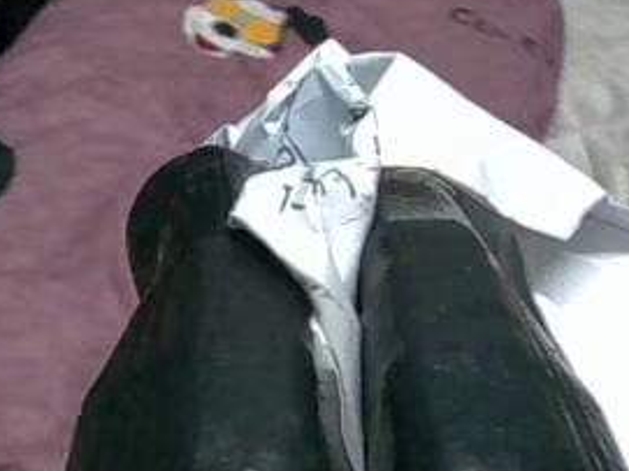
### How much more depth does the surface at column 66, row 15 have than the crumpled white paper at column 509, row 170 (cm)?
63.2 centimeters

### Work out which of the surface at column 312, row 100 and the surface at column 275, row 279 is closer to the camera.
the surface at column 275, row 279

### What's the distance to the surface at column 530, row 84 from the camera position (cm)?
76.4 centimeters

### Nearer to camera: the surface at column 465, row 10, or the surface at column 365, row 321?
the surface at column 365, row 321

### Could you estimate how far the surface at column 353, row 142 is from the camera (cm)?
9.2 centimeters

